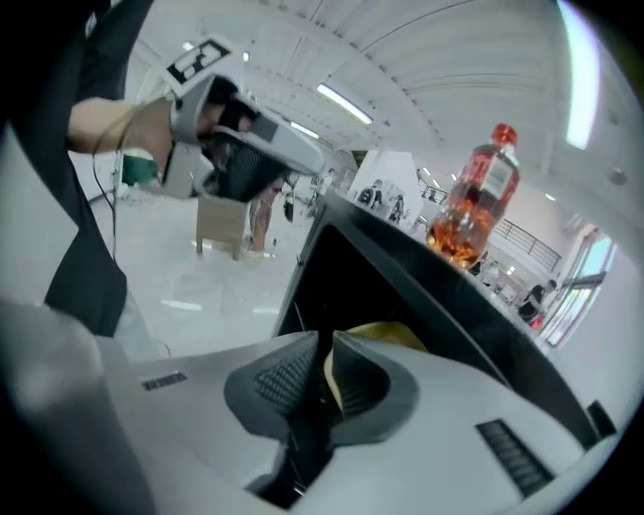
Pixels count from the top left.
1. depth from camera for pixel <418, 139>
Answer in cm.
approximately 240.2 centimeters
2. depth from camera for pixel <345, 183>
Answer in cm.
approximately 538.0 centimeters
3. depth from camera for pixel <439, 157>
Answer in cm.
approximately 253.2 centimeters
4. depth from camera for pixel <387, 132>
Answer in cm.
approximately 278.0 centimeters
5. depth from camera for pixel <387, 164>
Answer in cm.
approximately 408.4 centimeters
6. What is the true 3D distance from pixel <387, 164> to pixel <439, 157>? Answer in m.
approximately 1.790 meters
